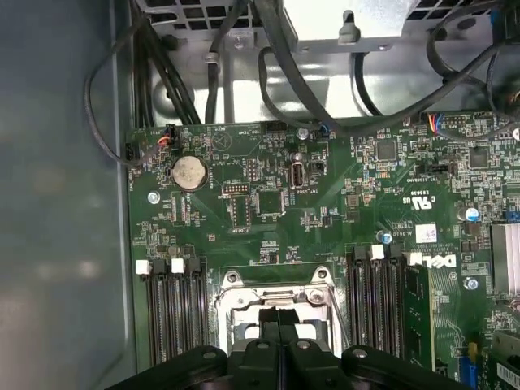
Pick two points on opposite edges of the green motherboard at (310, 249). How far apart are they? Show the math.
Real span: about 23.0 cm
Opposite edges: (132, 247), (493, 252)
Span in pixels = sqrt((493 - 132)^2 + (252 - 247)^2) = 361 px
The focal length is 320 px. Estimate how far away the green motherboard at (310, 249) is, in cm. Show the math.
Distance = focal length * real span / span in pixels = 320 * 23.0 / 361 = 20.4 cm
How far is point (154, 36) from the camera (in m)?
0.207
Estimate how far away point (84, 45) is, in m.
0.162
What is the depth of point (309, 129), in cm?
20.3
